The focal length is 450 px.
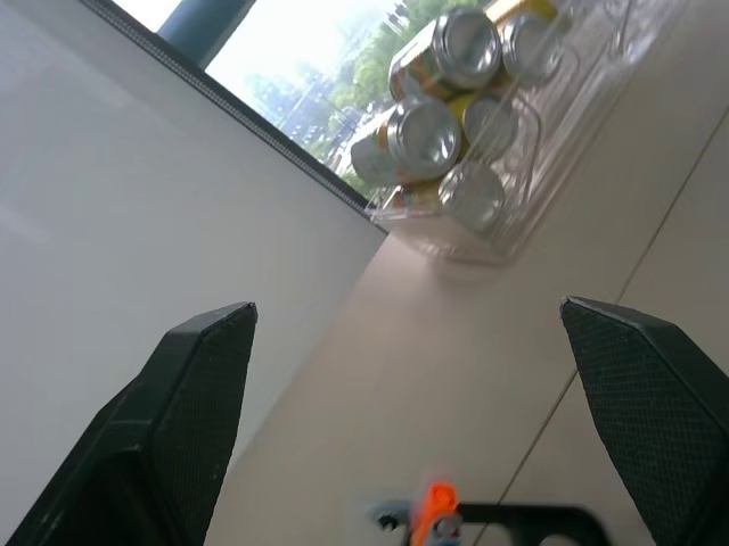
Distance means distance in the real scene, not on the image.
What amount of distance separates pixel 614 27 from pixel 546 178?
0.140 m

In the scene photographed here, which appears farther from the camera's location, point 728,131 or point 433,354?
point 433,354

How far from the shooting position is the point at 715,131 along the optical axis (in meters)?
0.253

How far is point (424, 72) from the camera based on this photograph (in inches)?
13.79

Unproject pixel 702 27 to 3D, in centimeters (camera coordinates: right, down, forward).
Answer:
(23.9, -17.7, 31.4)

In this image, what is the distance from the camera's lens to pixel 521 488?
0.712 feet

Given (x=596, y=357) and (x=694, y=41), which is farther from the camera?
(x=694, y=41)

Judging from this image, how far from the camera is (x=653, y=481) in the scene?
0.070 m

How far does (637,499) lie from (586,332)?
0.032 meters

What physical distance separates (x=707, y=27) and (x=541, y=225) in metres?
0.175

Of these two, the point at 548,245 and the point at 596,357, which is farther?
the point at 548,245

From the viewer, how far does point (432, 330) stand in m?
0.368

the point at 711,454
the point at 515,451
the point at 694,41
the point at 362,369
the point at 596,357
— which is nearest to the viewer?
the point at 711,454

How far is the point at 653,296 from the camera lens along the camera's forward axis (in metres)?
0.224

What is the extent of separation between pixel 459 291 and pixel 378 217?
10.7cm

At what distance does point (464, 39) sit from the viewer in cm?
33.0

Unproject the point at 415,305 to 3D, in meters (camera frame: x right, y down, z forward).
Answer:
(0.047, 0.027, 0.417)

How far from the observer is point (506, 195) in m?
0.333

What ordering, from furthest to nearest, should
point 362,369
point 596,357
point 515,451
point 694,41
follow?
point 362,369 > point 694,41 > point 515,451 > point 596,357

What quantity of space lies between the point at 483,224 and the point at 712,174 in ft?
0.457

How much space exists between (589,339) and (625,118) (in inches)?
12.01

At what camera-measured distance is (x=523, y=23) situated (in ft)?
1.102

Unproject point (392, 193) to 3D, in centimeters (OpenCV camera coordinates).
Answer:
(2.6, -7.7, 42.2)
